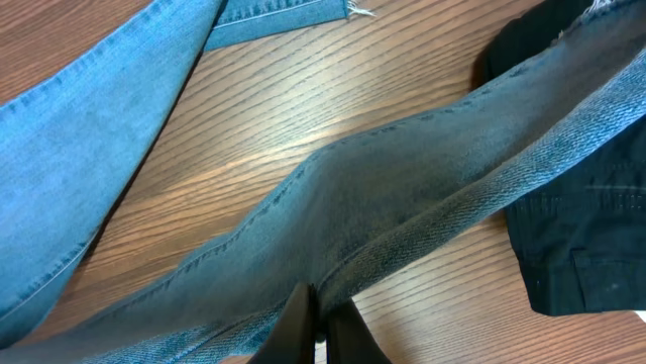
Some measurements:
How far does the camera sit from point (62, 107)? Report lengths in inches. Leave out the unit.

13.7

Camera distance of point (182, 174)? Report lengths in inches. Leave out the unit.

14.3

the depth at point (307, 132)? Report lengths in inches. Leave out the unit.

13.6

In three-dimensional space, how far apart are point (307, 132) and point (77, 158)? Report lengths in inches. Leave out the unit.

10.2

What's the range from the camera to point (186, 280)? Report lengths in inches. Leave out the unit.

14.5

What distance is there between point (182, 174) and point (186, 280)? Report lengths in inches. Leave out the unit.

4.7

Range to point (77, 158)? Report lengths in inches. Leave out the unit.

14.2

